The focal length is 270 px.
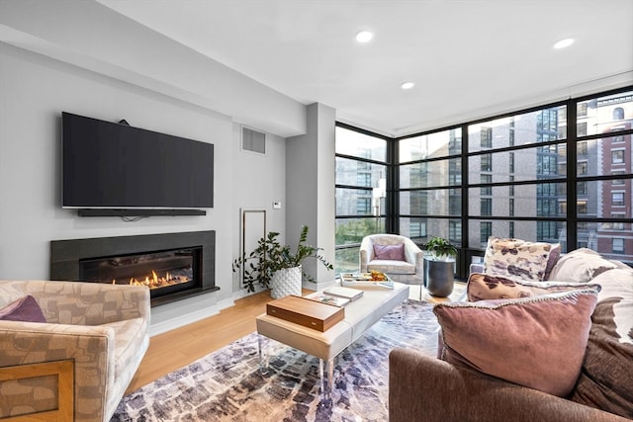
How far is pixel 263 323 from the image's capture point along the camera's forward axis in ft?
6.59

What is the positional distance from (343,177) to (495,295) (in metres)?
3.71

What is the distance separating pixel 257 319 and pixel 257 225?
2078 millimetres

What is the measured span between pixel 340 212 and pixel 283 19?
2995 millimetres

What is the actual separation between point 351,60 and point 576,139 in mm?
3206

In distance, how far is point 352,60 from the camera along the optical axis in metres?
2.93

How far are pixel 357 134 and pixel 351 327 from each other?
3.83 meters

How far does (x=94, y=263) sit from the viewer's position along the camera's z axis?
244 centimetres

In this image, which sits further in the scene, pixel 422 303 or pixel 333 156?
pixel 333 156

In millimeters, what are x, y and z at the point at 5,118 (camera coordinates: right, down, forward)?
(-2229, -666, 1971)

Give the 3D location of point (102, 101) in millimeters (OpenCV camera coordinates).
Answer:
(-1886, -967, 2422)

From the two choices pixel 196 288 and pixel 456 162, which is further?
pixel 456 162

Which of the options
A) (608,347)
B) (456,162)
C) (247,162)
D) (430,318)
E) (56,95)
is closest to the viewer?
(608,347)

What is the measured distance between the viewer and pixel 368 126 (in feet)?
16.7

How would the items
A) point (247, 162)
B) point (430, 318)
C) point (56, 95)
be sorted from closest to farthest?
point (56, 95) → point (430, 318) → point (247, 162)

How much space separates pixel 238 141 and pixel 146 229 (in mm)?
1648

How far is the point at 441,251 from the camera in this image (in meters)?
3.81

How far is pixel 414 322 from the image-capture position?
293cm

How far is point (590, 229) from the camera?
3531mm

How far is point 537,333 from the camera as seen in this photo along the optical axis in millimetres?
873

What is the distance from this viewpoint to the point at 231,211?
142 inches

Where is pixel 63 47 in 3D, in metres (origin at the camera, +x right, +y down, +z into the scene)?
(-1.86, -1.20, 2.02)
